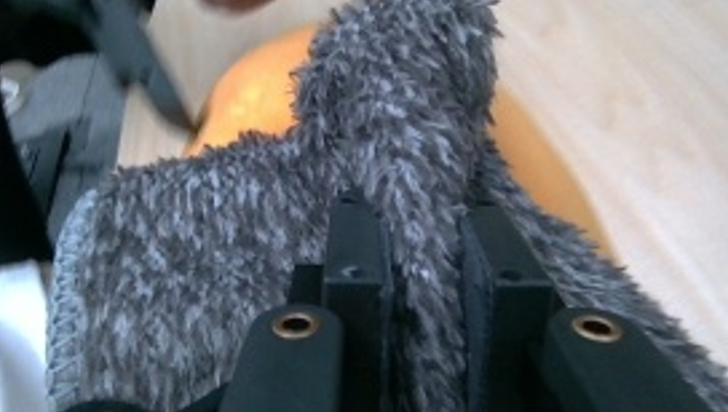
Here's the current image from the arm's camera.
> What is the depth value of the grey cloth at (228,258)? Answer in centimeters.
9.5 centimeters
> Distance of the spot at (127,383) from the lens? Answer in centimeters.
8.7 centimeters
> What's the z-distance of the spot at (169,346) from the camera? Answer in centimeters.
8.8 centimeters
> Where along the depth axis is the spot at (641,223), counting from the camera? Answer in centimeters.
23.0 centimeters
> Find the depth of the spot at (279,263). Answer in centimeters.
9.4 centimeters
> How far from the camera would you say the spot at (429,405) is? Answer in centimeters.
7.9 centimeters
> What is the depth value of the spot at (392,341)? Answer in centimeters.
8.4 centimeters
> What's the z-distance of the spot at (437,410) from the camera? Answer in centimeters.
7.9 centimeters
